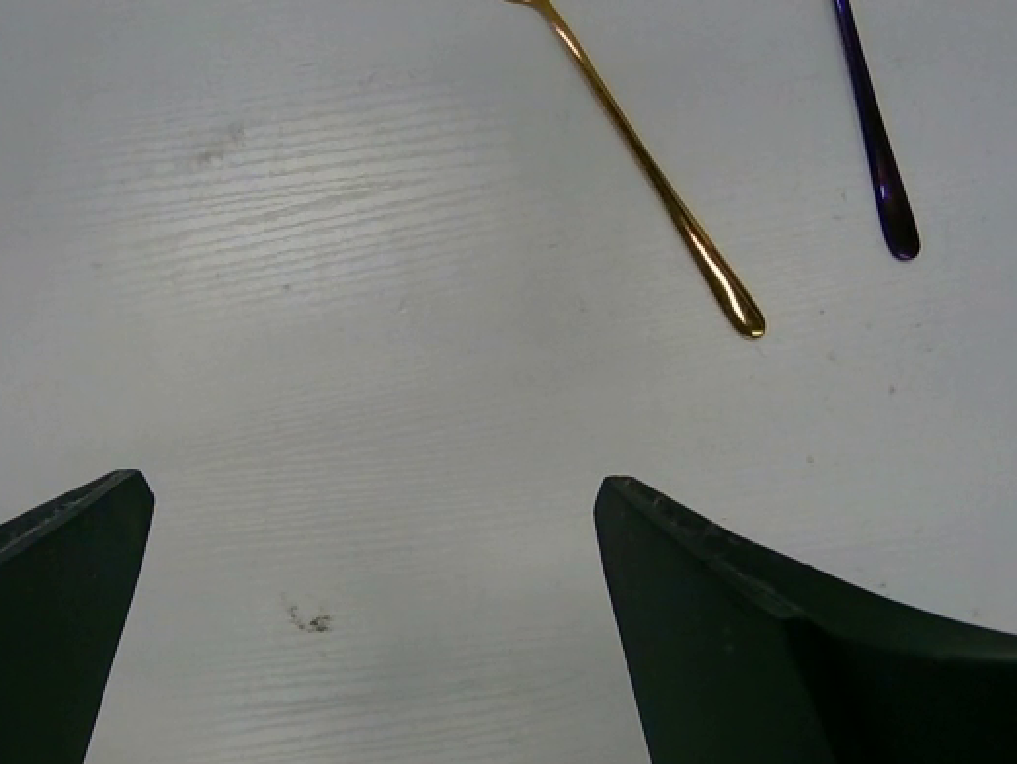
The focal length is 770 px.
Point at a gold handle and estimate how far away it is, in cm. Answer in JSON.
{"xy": [734, 297], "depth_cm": 28.3}
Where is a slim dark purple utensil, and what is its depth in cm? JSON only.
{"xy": [887, 180], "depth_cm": 27.9}
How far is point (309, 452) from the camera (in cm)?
29.3
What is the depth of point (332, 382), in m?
0.29
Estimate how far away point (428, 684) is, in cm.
29.1
